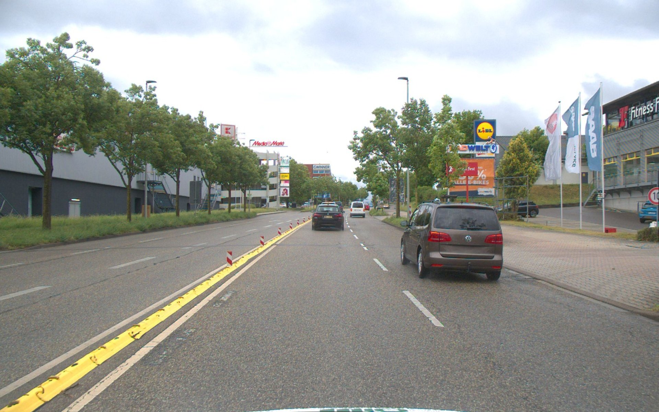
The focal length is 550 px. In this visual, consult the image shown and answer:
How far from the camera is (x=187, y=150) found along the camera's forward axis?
46.8 metres

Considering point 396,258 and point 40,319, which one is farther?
point 396,258

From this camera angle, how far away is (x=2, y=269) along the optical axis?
1430 centimetres

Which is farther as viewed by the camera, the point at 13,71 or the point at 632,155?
the point at 632,155

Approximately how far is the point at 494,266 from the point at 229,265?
571cm

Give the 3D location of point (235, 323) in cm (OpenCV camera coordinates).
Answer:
(-126, 146, 703)

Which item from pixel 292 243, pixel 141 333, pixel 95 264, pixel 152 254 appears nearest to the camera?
pixel 141 333

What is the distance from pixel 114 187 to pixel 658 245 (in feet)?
194

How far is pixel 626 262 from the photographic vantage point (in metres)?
13.5

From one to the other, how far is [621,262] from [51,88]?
24694 mm

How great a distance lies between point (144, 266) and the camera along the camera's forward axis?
1371 centimetres

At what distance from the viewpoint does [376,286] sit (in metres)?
10.3

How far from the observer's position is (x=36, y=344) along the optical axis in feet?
19.8

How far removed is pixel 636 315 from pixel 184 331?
246 inches

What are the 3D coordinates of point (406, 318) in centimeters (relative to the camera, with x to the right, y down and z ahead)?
(97, 148, 742)

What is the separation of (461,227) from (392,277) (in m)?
1.77

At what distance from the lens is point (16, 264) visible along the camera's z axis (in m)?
15.6

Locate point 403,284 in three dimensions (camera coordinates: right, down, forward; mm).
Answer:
(1301, 1479, 10557)

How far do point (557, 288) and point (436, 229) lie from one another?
2.43 m

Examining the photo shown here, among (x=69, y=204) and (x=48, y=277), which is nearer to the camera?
(x=48, y=277)

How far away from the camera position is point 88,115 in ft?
88.9

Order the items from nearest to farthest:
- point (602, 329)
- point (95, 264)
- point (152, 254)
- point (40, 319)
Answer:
1. point (602, 329)
2. point (40, 319)
3. point (95, 264)
4. point (152, 254)

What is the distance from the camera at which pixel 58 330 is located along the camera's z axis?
669cm
